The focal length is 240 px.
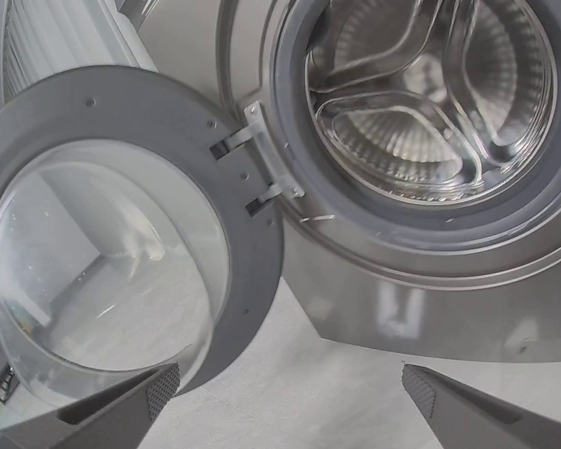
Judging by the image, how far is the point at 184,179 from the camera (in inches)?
9.83

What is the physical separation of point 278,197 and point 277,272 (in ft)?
0.327

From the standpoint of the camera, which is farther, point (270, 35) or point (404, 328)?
point (404, 328)

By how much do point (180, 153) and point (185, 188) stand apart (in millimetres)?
38

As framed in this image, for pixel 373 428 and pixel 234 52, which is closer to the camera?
pixel 234 52

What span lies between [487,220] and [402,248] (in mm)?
107

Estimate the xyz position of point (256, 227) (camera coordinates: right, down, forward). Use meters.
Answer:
(-0.029, 0.003, 0.293)

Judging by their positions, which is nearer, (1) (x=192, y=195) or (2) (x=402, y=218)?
(1) (x=192, y=195)

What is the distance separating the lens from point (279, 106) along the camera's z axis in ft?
0.846

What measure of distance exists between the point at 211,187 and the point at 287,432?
50.3 cm

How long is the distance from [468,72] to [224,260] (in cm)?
51.1

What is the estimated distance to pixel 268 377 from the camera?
1.778 ft

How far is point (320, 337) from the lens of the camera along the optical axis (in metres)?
0.546

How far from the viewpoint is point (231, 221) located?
281mm

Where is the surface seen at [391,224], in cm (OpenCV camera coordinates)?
(13.8, -0.2, 28.4)

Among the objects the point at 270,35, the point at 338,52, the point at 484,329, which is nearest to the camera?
the point at 270,35

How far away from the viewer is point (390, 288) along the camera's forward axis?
1.096ft

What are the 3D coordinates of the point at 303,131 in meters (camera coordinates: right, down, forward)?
(0.027, -0.110, 0.278)

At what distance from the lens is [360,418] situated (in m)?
0.365

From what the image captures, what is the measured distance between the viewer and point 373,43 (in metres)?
0.390

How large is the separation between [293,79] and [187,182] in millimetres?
158

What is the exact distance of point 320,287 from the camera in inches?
16.32

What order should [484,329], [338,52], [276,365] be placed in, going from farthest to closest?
1. [276,365]
2. [338,52]
3. [484,329]
